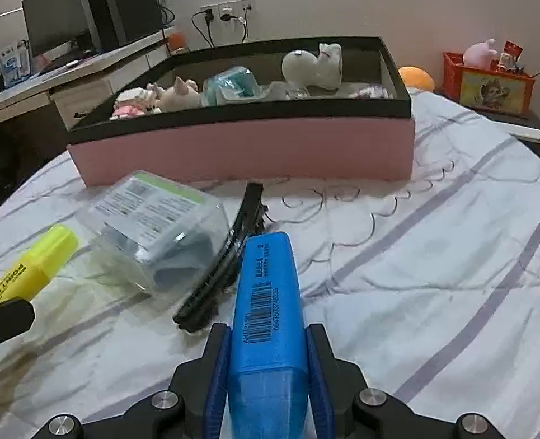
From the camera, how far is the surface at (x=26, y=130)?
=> 2.025 meters
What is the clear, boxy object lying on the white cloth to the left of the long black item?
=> A clear plastic container
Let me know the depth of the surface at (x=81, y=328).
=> 0.160 meters
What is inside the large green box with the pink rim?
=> The box is pink with a black rim; it holds small toy-like items.
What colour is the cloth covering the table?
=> The cloth is white.
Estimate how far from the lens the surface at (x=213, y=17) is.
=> 1.257 meters
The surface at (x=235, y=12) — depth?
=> 1.225 meters
